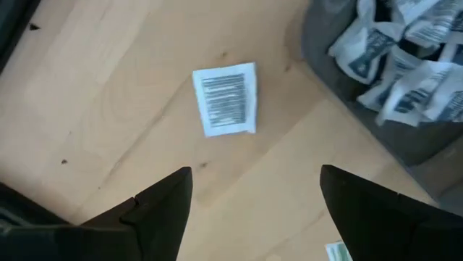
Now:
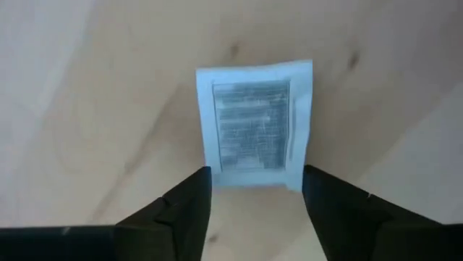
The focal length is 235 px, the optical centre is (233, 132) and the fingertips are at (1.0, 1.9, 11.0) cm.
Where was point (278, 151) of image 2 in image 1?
[241, 113]
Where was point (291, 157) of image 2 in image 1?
[249, 115]
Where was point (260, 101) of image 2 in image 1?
[229, 86]
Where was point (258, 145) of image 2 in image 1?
[230, 111]
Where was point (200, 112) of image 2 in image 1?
[196, 94]
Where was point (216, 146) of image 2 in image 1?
[207, 113]
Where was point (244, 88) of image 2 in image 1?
[220, 80]
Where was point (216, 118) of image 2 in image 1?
[205, 97]
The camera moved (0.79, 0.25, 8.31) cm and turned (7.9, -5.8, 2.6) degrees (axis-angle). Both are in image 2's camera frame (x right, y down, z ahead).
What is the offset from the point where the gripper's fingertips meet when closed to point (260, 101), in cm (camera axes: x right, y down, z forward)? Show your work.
Match in image 1: (229, 86)
Lens distortion: small
Corrected for the turn = (229, 86) rotated by (-7.9, 5.8, -2.6) degrees = (251, 119)
Shift in y = 119 - 101 = 18 px
Pixels from centre = 119 - 132 = -13 px
Depth = (focal length * move down - pixels from centre * move ahead) / shift = (235 * 0.25 - (-13) * 8.31) / 18 = (58.75 - (-108.03)) / 18 = 166.78 / 18 = 9.3 cm
Right of the camera = (x - centre x) * depth / focal length = (260 - 233) * 9.3 / 235 = 1.1 cm
Down from the camera = (y - centre y) * depth / focal length = (101 - 132) * 9.3 / 235 = -1.2 cm
From the fingertips = (right, down, depth) - fingertips = (1.1, -1.2, 9.3) - (1.0, 1.9, 11.0) = (0.1, -3.1, -1.7) cm
Would the fingertips close on that exact spot? no
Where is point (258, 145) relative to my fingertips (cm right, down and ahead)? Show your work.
Match in image 1: (230, 111)
Lens distortion: small
Corrected for the turn = (230, 111) rotated by (-7.9, 5.8, -2.6) degrees = (254, 143)
Shift in x = 254 - 258 = -4 px, too small to triangulate
Estimated depth ~ 10.1 cm
Right of the camera = (x - centre x) * depth / focal length = (258 - 233) * 10.1 / 235 = 1.1 cm
Down from the camera = (y - centre y) * depth / focal length = (145 - 132) * 10.1 / 235 = 0.6 cm
From the fingertips = (right, down, depth) - fingertips = (1.1, 0.6, 10.1) - (1.0, 1.9, 11.0) = (0.1, -1.3, -0.9) cm
Would the fingertips close on that exact spot? maybe
